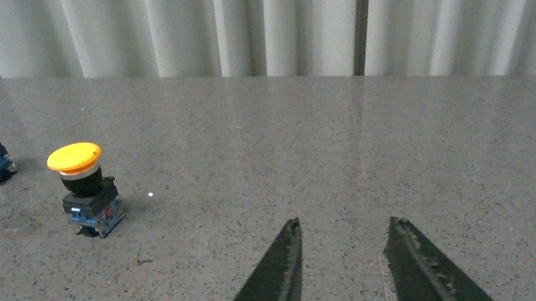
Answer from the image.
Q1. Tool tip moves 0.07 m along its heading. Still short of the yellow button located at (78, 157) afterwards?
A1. yes

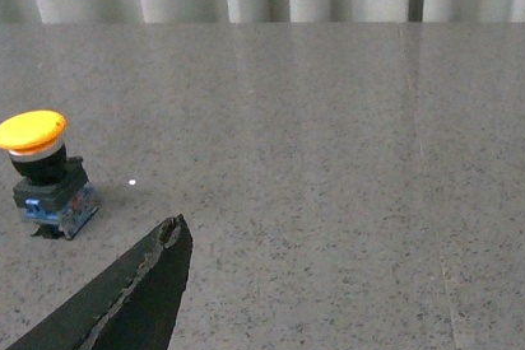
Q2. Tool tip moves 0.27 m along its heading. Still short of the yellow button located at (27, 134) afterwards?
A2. no

